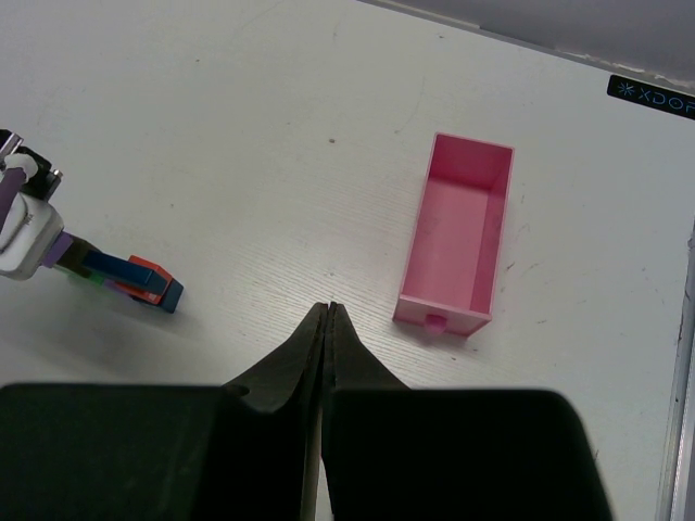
How far is the pink tray near (456, 233) to the surface at (198, 270), in mm? No need to be exact. Digits only.
Answer:
263
I want to know how far the surface at (323, 59) is from the surface at (373, 214). Report lengths in mm. No need to be exact. Digits only.
Answer:
222
Camera-wise, the surface at (137, 272) or the surface at (193, 265), which is closer?
Answer:
surface at (137, 272)
What distance is there between the surface at (137, 272) and the surface at (487, 113), in mm? No need to be exact. Digits only.
Answer:
404
Give an estimate of the distance between the surface at (193, 265) and the surface at (146, 350). Report lengths in mm. No need to be exact. Digits only.
Answer:
92
Give the depth of the surface at (198, 270) relative to the camera. Report lengths in mm. No need to be exact. Digits only.
Answer:
426
Guess how far the pink tray near (456, 233) is from the lens. Report lengths in mm. No need to be exact. Digits only.
Answer:
432
Tell me the distance between the camera and the surface at (487, 113). Report lengths in mm. No need to be exact. Digits only.
Answer:
487
